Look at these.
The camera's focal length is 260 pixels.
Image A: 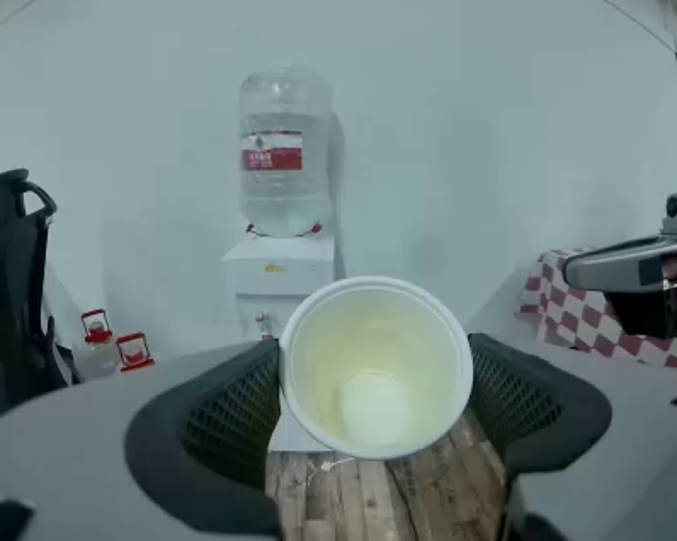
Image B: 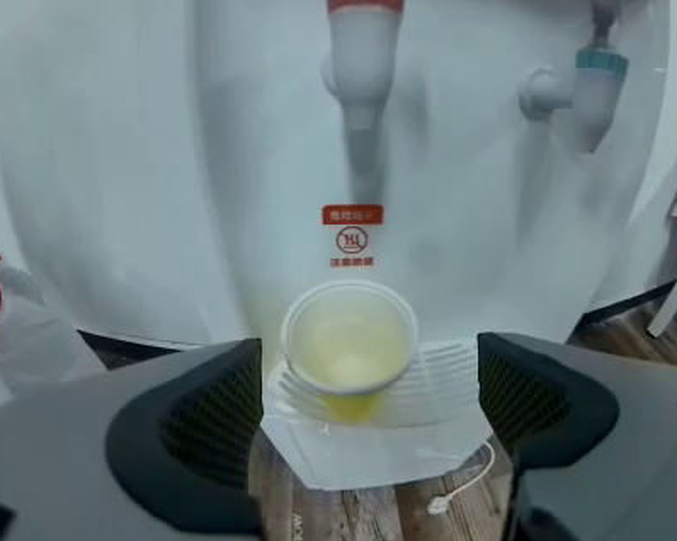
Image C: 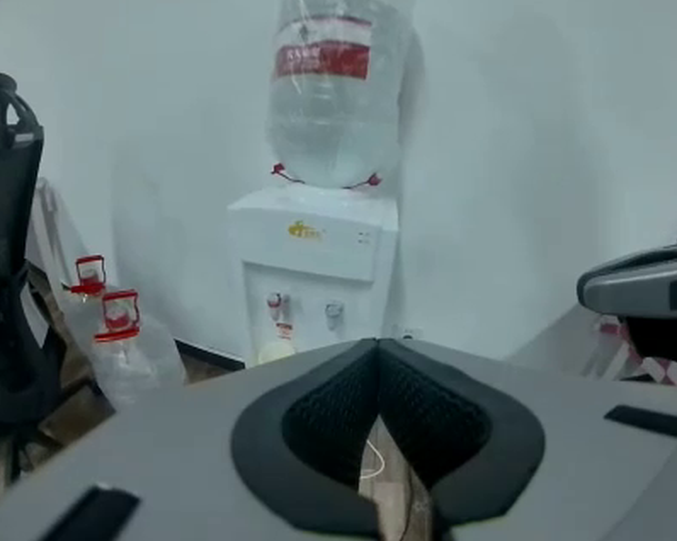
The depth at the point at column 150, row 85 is 59 centimeters.
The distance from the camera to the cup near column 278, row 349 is 58 centimeters.
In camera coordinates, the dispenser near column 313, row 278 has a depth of 46 centimeters.
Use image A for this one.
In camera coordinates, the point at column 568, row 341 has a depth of 79 centimeters.
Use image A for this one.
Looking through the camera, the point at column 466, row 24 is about 61 centimeters away.
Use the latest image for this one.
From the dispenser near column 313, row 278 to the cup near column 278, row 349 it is 22 centimeters.
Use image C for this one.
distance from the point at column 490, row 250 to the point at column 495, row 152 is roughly 28 centimeters
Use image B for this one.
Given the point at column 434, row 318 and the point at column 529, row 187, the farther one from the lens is the point at column 434, row 318.
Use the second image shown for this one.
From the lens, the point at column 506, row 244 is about 14 centimeters away.
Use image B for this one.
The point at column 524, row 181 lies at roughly 12 centimeters from the camera.
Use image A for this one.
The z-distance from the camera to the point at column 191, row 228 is 90 centimeters.
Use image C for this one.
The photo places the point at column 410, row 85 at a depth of 49 centimeters.
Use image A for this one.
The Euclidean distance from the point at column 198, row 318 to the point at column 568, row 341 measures 150 centimeters.
